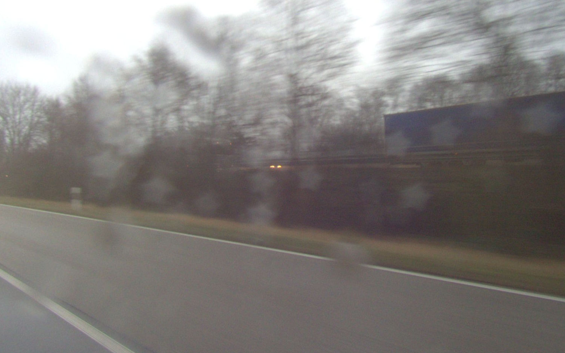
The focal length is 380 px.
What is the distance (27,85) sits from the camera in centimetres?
5193

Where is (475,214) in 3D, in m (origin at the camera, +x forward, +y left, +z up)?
(9.52, -4.86, -0.93)

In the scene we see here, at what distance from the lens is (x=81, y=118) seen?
83.7 feet

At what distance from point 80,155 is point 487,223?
86.1 ft

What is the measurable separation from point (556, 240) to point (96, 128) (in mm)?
24358

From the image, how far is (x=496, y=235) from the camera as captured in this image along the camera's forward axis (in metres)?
8.74

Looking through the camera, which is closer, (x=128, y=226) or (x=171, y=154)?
(x=128, y=226)

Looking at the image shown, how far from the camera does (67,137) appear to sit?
27.6m

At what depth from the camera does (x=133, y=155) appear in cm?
2472

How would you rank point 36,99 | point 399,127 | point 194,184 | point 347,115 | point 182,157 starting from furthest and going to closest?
1. point 36,99
2. point 399,127
3. point 182,157
4. point 347,115
5. point 194,184

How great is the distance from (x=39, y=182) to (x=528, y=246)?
105 feet

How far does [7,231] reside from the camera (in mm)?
10394

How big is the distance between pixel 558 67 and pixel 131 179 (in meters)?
19.7

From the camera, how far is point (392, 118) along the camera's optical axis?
2685 cm

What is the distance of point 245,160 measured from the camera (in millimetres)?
16843

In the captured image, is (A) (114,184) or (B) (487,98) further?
(A) (114,184)

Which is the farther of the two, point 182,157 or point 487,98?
point 182,157

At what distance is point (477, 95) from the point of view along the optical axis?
36.2 ft

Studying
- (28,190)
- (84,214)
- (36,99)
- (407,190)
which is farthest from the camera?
(36,99)

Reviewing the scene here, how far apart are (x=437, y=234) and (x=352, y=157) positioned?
161 inches

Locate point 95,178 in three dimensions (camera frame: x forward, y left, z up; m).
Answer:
(22.36, 11.02, -0.10)

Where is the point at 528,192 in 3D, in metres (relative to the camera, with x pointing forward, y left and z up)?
(8.80, -5.73, -0.37)

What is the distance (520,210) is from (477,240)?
1.21 metres
